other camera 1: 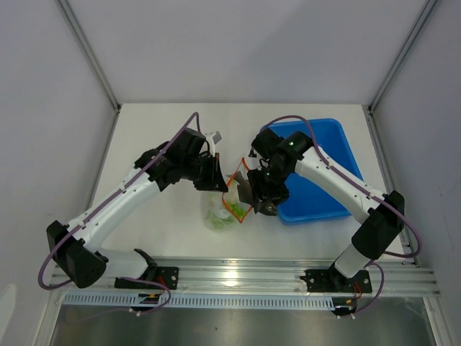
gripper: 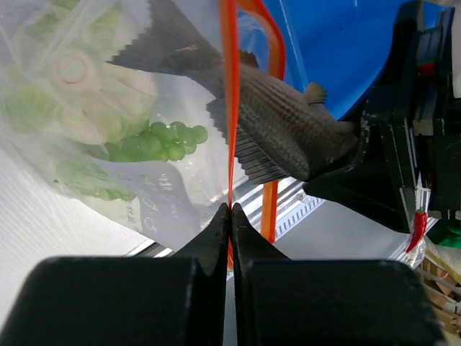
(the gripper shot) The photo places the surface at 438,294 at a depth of 3237mm.
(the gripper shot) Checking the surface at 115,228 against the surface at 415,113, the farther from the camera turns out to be the surface at 115,228.
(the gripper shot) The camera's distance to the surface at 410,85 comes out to 128mm.
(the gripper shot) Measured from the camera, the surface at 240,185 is 437mm away.
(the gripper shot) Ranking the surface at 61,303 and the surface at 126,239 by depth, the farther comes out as the surface at 126,239.
